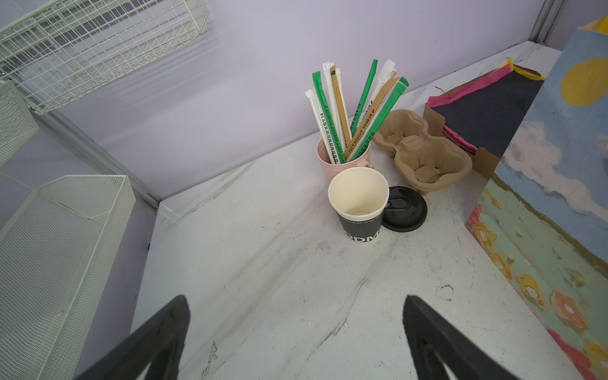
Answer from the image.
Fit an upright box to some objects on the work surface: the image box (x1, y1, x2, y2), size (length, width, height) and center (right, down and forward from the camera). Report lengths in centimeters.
1. white paper cup: [328, 167, 389, 242], [8.6, 8.4, 10.9], [9.5, 3.4, 36.3] cm

